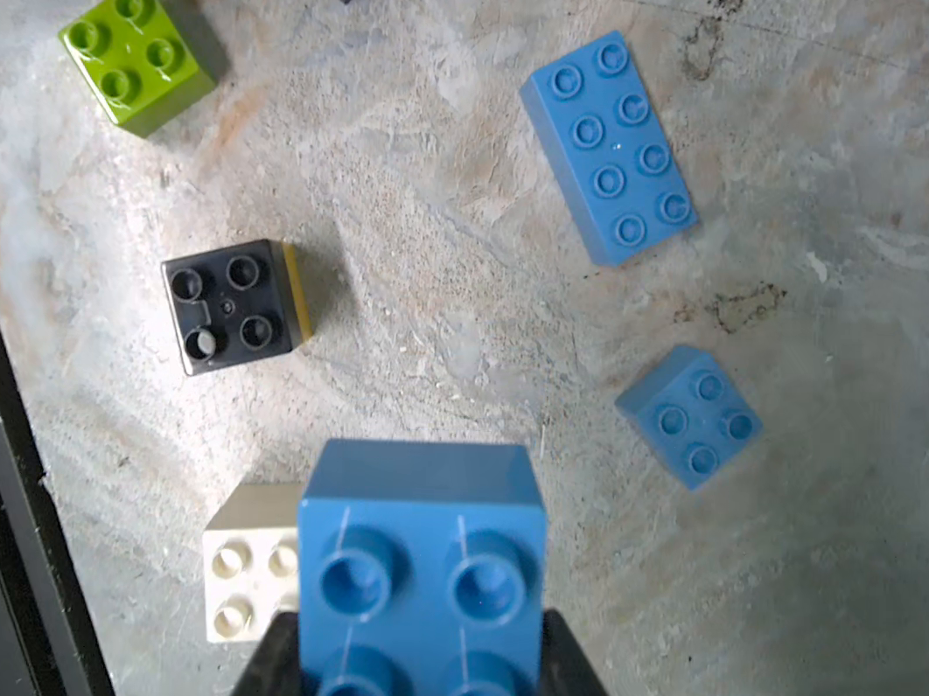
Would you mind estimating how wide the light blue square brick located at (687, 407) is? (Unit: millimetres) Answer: 32mm.
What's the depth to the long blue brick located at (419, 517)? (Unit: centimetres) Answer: 8.2cm.
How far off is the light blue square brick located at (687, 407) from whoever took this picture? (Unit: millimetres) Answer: 196mm.
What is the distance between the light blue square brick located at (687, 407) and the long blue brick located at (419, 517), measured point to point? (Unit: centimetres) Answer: 14.5cm.
